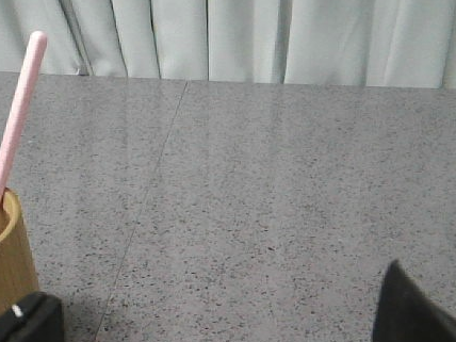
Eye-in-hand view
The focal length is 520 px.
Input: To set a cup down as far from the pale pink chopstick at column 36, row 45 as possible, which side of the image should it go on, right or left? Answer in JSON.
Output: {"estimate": "right"}
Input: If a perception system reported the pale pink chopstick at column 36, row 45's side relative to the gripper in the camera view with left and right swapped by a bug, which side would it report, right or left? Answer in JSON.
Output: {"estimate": "right"}
